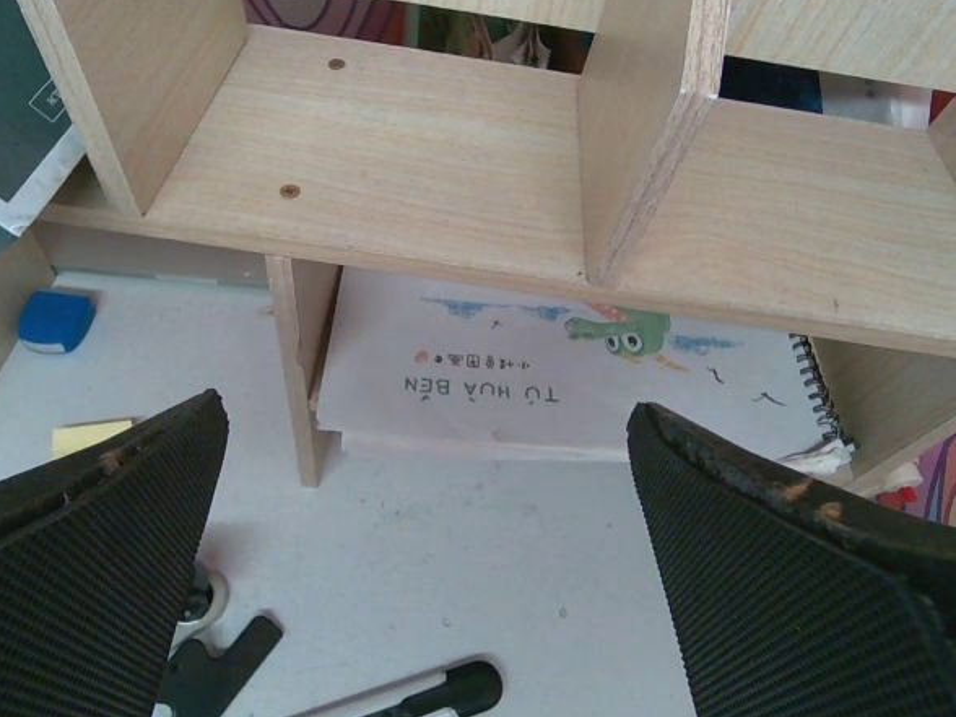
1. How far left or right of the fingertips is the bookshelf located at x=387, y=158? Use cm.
2.0 left
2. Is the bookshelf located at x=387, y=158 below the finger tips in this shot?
no
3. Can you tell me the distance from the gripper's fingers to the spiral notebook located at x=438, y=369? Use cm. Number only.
20.6
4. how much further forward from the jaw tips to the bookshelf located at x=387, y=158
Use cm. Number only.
16.0
